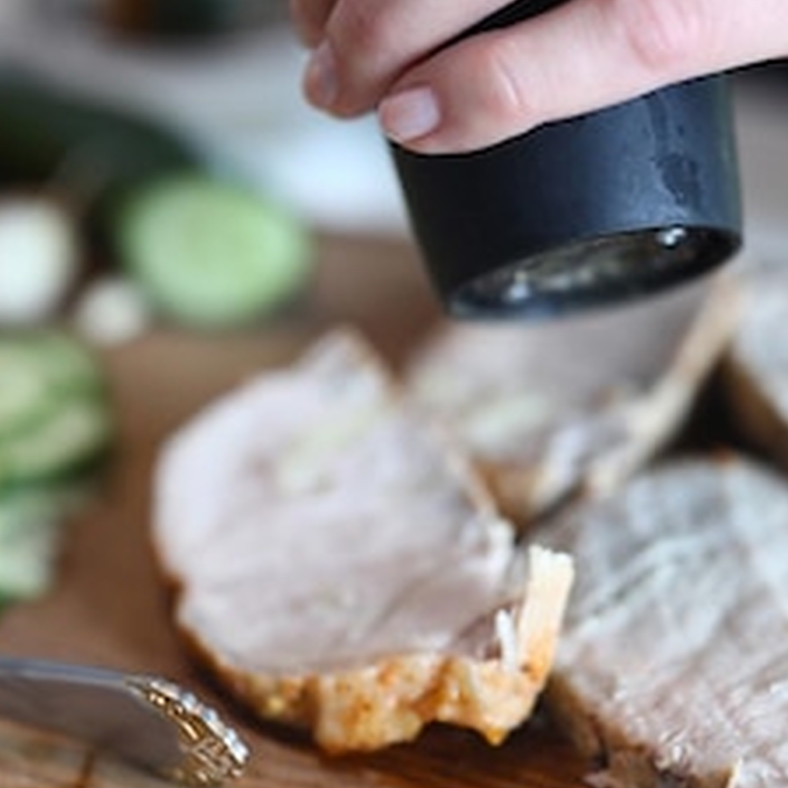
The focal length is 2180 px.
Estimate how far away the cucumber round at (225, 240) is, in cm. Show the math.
Endpoints: (115, 246), (312, 246)
Physical size ≈ 4.9 cm
Apparent size = 312 - 115 = 197 px
Depth = focal length * physical size / apparent size = 2180 * 4.9 / 197 = 54.2 cm
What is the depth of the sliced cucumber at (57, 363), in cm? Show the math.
Endpoints: (12, 333), (101, 389)
Physical size ≈ 2.4 cm
Apparent size = sqrt((101 - 12)^2 + (389 - 333)^2) = 105 px
Depth = focal length * physical size / apparent size = 2180 * 2.4 / 105 = 49.8 cm
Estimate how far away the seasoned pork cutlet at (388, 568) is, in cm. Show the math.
Endpoints: (201, 411), (508, 736)
Physical size ≈ 8.4 cm
Apparent size = sqrt((508 - 201)^2 + (736 - 411)^2) = 447 px
Depth = focal length * physical size / apparent size = 2180 * 8.4 / 447 = 41.0 cm
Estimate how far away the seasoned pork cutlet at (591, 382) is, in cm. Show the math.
Endpoints: (405, 384), (735, 321)
Physical size ≈ 7.1 cm
Apparent size = sqrt((735 - 405)^2 + (384 - 321)^2) = 336 px
Depth = focal length * physical size / apparent size = 2180 * 7.1 / 336 = 46.1 cm
